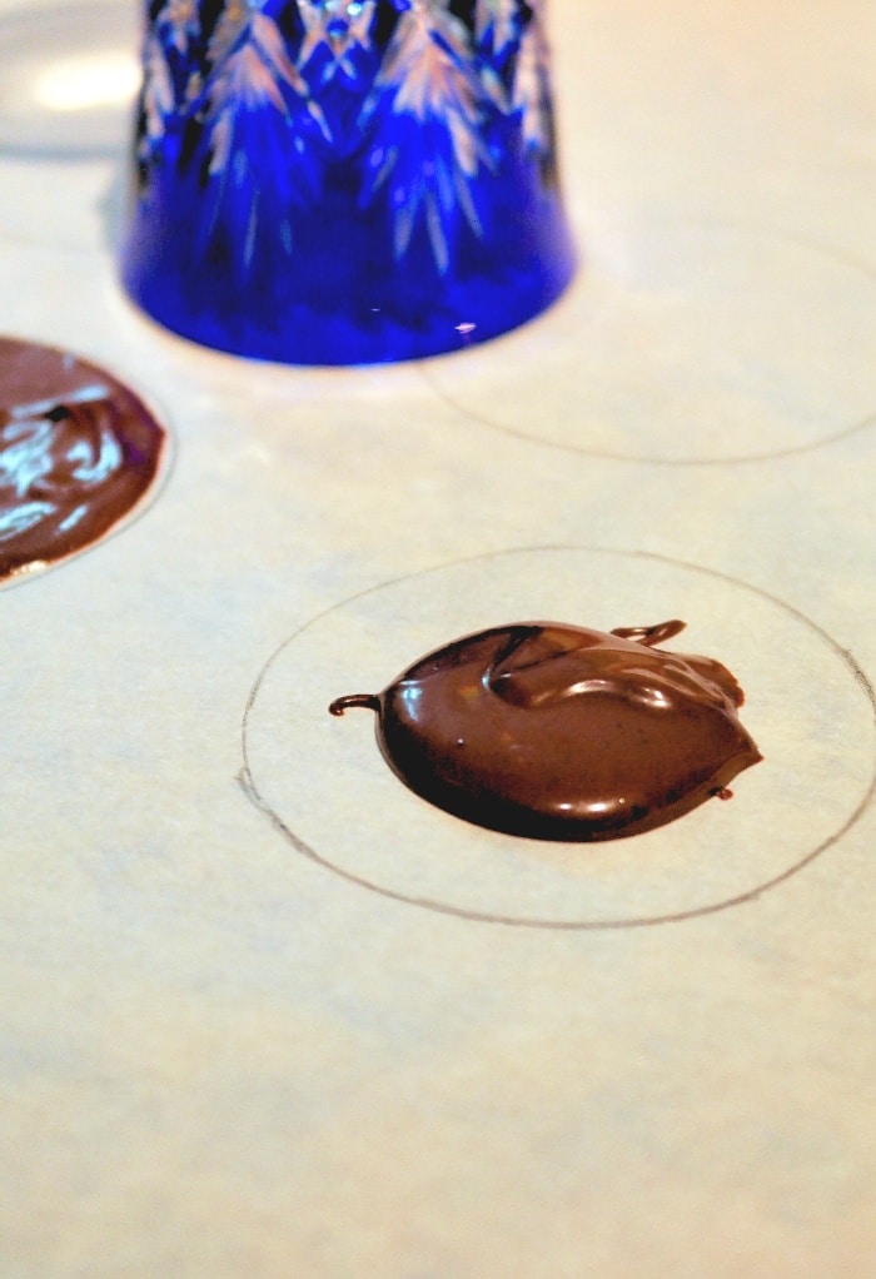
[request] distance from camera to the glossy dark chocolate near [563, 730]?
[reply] 29.6cm
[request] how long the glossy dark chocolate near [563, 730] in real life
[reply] 5.2cm
